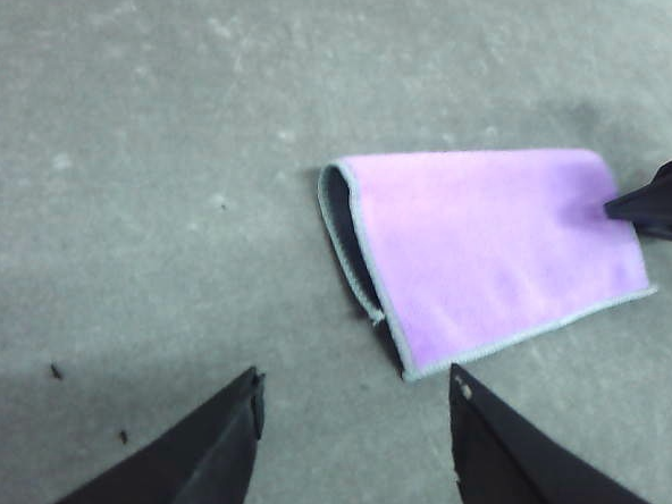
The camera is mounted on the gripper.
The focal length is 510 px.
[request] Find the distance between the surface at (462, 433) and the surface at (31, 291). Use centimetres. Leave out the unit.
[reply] 20
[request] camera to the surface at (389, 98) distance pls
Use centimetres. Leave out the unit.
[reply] 38
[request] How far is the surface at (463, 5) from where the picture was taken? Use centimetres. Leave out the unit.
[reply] 48
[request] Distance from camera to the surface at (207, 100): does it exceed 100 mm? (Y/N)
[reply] Y
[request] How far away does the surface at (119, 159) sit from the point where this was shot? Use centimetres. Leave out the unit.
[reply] 28
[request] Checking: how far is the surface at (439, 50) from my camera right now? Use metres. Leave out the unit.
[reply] 0.43
